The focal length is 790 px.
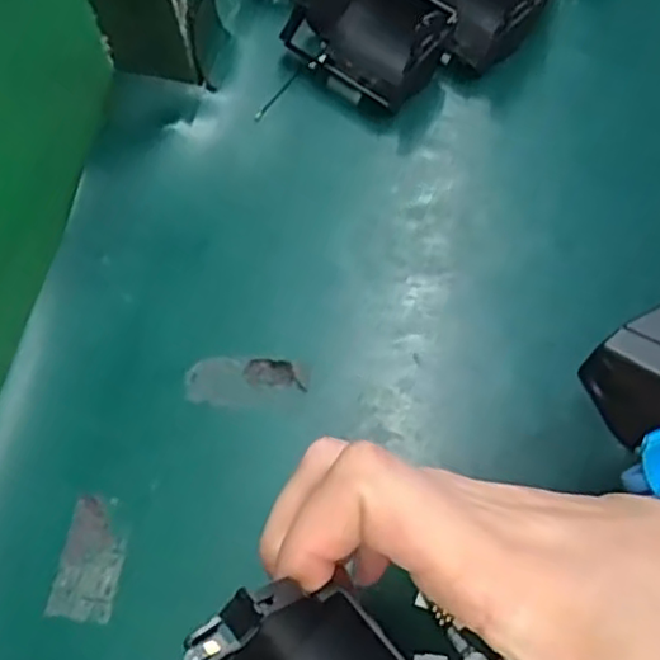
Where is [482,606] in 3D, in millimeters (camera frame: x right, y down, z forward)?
(33, 60, 169)

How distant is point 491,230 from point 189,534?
18.3 centimetres

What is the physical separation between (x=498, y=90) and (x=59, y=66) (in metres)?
0.214

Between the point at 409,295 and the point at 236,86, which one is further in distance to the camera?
the point at 236,86

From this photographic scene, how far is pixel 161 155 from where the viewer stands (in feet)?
1.205

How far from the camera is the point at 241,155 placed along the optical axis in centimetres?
37.2

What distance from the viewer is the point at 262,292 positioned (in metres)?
0.335

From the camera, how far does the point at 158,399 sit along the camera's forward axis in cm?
31.0

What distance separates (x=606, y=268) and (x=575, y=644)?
20.9cm

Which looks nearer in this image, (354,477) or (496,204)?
(354,477)

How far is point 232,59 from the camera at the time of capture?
0.401 metres

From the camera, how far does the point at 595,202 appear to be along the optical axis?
36.4cm

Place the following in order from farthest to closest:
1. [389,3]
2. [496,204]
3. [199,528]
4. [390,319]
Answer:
[389,3] → [496,204] → [390,319] → [199,528]

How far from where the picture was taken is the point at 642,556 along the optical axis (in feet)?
0.608

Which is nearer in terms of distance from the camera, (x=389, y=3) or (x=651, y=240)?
(x=651, y=240)

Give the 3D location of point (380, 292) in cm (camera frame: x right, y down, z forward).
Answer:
(2.1, -1.6, 33.7)

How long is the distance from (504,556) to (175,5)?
27.9 centimetres

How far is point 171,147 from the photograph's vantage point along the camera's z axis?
36.9 cm

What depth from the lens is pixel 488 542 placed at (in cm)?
17.5

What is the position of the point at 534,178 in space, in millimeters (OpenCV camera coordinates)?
(96, -70, 373)

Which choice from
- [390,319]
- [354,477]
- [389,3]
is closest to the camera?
[354,477]

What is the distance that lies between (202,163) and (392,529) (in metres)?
0.237

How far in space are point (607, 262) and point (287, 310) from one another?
0.457 ft
